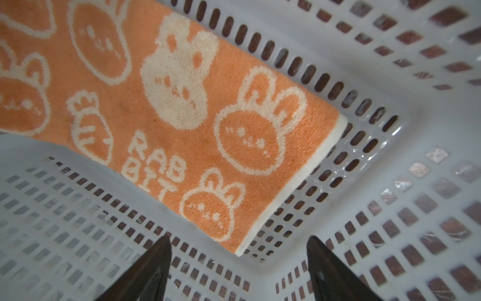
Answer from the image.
The axial distance from the jaws to the white basket @ [390, 182] is 3.2 centimeters.
Relative to where the gripper currently aims, the white basket @ [390, 182] lies 10.5 centimeters to the right and 1.7 centimeters up.
